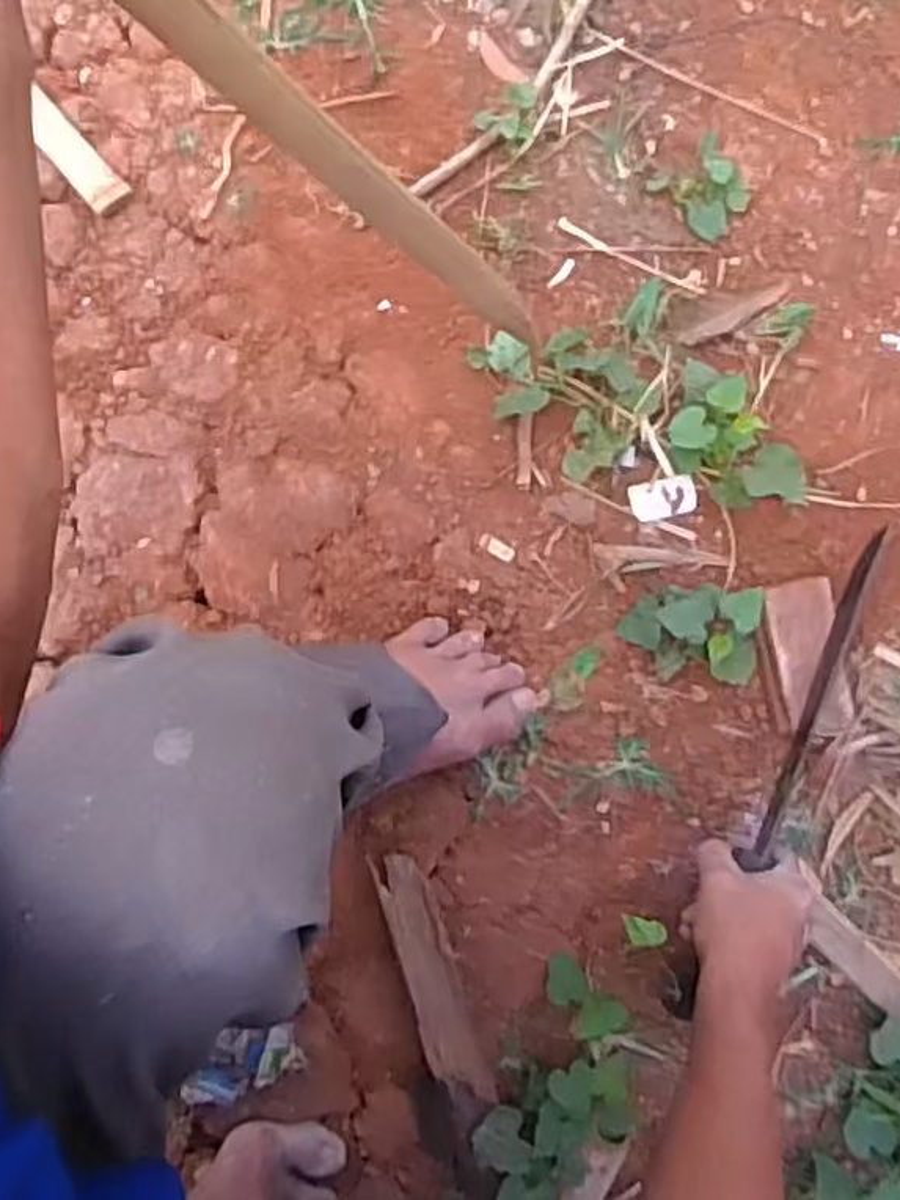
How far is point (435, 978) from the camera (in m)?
0.762
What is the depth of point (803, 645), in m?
0.744
